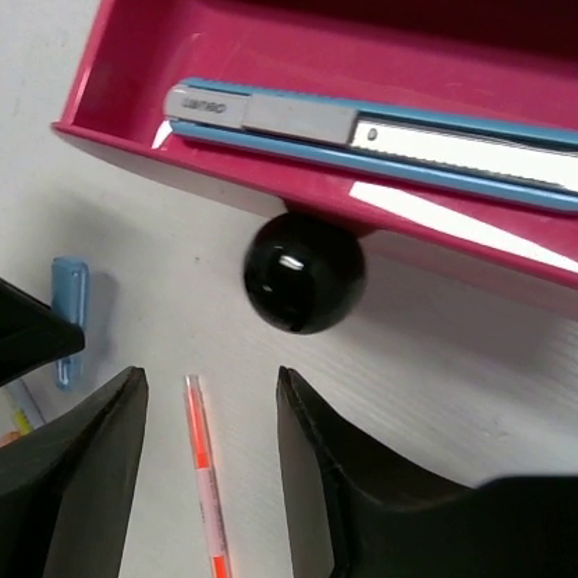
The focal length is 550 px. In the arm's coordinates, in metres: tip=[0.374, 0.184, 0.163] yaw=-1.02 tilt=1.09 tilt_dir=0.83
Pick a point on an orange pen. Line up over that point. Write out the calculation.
Orange pen: pixel (211, 506)
Going straight down, the gripper lands at: (356, 386)
Error right in the picture ≈ -0.084 m
Error up in the picture ≈ -0.067 m
Picture right, in the arm's axes = (cos(yaw), sin(yaw)) = (cos(-1.02), sin(-1.02)) = (0.523, -0.852)
Picture up, in the arm's axes = (-sin(yaw), cos(yaw)) = (0.852, 0.523)
Move = error right × picture right + error up × picture up = -0.084 × (0.523, -0.852) + (-0.067) × (0.852, 0.523) = (-0.101, 0.037) m
Goal = tip + move = (0.374, 0.184) + (-0.101, 0.037) = (0.273, 0.221) m
Length of the move = √((-0.101)² + 0.037²) = 0.108 m
Lined up before the move (within 0.02 m)? 0.108 ≥ 0.02, so no
